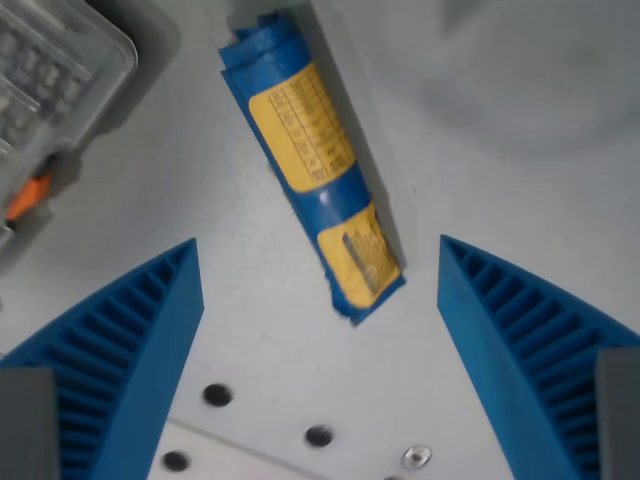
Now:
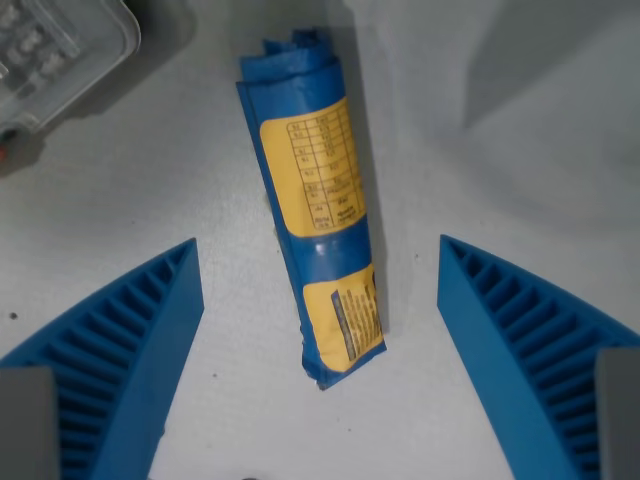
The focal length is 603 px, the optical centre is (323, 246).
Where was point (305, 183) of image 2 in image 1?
[296, 143]
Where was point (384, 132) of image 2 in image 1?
[358, 87]
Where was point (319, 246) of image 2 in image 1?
[321, 196]
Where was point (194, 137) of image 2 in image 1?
[199, 128]
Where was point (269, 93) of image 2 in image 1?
[248, 73]
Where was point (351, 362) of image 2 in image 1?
[374, 297]
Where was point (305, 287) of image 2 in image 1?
[318, 236]
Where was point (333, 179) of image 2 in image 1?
[318, 134]
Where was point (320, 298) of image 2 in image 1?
[333, 243]
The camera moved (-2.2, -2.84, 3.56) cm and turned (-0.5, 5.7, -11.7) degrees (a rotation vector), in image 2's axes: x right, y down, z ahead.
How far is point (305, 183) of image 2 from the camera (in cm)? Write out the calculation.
Match in image 1: (296, 143)
Lens distortion: small
Corrected for the turn = (296, 143) rotated by (0.5, -5.7, 11.7) degrees = (258, 127)
Parallax in y = 127 − 183 = -56 px
Pixels from centre = 127 − 246 = -119 px
Depth = (focal length × move down − pixels from centre × move ahead) / parallax = (603 × (-2.84) − (-119) × 3.56) / (-56) = (-1712.52 − (-423.64)) / (-56) = -1288.88 / (-56) = 23.0 cm
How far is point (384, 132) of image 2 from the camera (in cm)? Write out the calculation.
Match in image 1: (358, 87)
Lens distortion: small
Corrected for the turn = (358, 87) rotated by (0.5, -5.7, 11.7) degrees = (330, 86)
Parallax in x = 330 − 384 = -54 px
Pixels from centre = 330 − 323 = 7 px
Depth = (focal length × move right − pixels from centre × move ahead) / parallax = (603 × (-2.2) − 7 × 3.56) / (-54) = (-1326.6 − 24.92) / (-54) = -1351.52 / (-54) = 25.0 cm
